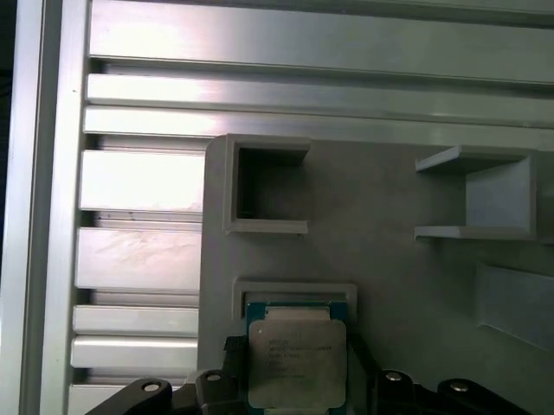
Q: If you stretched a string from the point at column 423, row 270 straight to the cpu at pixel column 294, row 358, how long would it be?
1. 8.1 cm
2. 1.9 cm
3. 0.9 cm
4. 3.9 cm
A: 1. 8.1 cm
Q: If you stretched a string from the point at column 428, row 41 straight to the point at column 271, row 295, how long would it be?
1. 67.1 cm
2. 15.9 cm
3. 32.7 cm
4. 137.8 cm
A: 2. 15.9 cm
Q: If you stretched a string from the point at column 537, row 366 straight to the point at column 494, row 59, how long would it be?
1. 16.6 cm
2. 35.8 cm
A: 1. 16.6 cm
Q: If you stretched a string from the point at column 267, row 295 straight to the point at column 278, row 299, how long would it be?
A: 0.5 cm
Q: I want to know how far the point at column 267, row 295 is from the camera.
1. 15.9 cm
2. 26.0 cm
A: 1. 15.9 cm
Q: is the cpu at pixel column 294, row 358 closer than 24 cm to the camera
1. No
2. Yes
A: 2. Yes
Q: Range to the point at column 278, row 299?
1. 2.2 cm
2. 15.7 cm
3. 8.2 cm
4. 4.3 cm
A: 2. 15.7 cm
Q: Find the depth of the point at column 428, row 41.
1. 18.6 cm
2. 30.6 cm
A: 1. 18.6 cm
